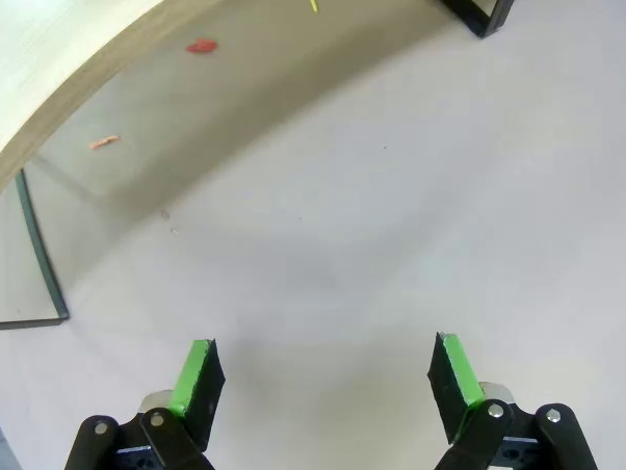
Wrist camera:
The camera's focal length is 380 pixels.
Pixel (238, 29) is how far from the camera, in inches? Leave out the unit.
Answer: 10.6
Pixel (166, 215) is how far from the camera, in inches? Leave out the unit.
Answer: 10.1
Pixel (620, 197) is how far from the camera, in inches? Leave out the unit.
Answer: 8.4
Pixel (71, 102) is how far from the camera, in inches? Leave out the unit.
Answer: 4.2
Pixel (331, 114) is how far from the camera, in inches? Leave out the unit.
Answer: 9.8
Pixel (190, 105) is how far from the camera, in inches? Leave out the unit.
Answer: 10.4
